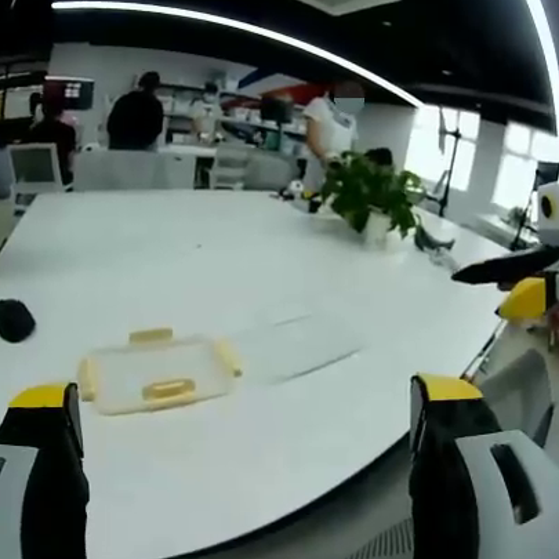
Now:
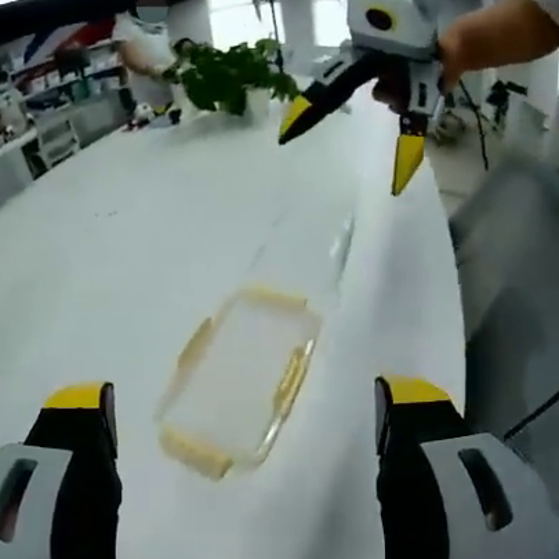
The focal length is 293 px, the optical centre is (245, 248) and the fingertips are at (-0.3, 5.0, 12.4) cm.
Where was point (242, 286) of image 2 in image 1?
[216, 337]
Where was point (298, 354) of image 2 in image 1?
[187, 384]
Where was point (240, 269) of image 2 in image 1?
[235, 328]
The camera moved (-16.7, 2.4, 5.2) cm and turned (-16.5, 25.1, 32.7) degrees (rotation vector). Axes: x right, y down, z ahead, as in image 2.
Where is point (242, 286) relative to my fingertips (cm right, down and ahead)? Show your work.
Match in image 1: (216, 337)
Lens distortion: small
Corrected for the turn = (216, 337) rotated by (16.5, -25.1, -32.7) degrees = (119, 297)
Shift in x = 119 - 242 = -123 px
Pixels from centre = 119 - 245 = -126 px
Depth = (focal length * move right - pixels from centre * move ahead) / shift = (293 * (-16.7) - (-126) * 5.2) / (-123) = (-4893.1 - (-655.2)) / (-123) = -4237.9 / (-123) = 34.5 cm
Right of the camera = (x - centre x) * depth / focal length = (242 - 245) * 34.5 / 293 = -0.4 cm
Down from the camera = (y - centre y) * depth / focal length = (286 - 248) * 34.5 / 293 = 4.5 cm
From the fingertips = (right, down, depth) - fingertips = (-0.4, 4.5, 34.5) - (-0.3, 5.0, 12.4) = (-0.1, -0.5, 22.1) cm
Would the fingertips close on that exact spot? no
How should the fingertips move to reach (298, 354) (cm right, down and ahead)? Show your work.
Match in image 1: (187, 384)
Lens distortion: significant, but it mostly cancels in the depth
Corrected for the turn = (187, 384) rotated by (16.5, -25.1, -32.7) degrees = (122, 351)
Shift in x = 122 - 298 = -176 px
Pixels from centre = 122 - 245 = -123 px
Depth = (focal length * move right - pixels from centre * move ahead) / shift = (293 * (-16.7) - (-123) * 5.2) / (-176) = (-4893.1 - (-639.6)) / (-176) = -4253.5 / (-176) = 24.2 cm
Right of the camera ≈ 4.6 cm
Down from the camera ≈ 9.2 cm
From the fingertips = (right, down, depth) - fingertips = (4.6, 9.2, 24.2) - (-0.3, 5.0, 12.4) = (4.9, 4.2, 11.8) cm
Would the fingertips close on that exact spot? no
